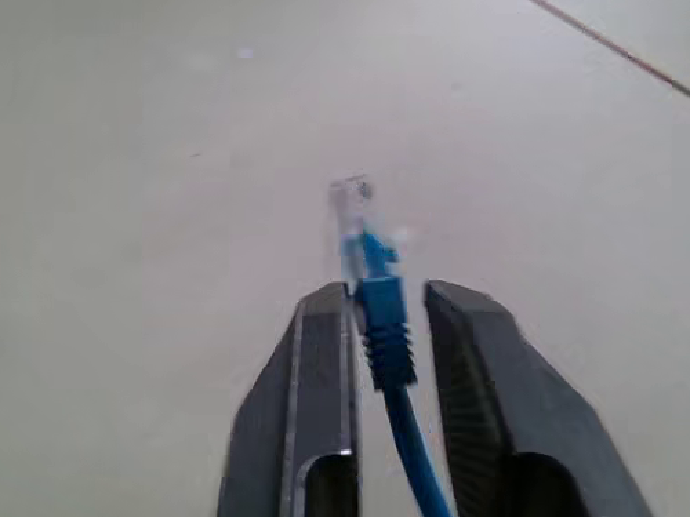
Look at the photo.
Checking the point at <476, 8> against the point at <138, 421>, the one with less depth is the point at <138, 421>.
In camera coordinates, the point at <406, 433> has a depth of 3.6 inches.
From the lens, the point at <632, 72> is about 7.7 inches away.
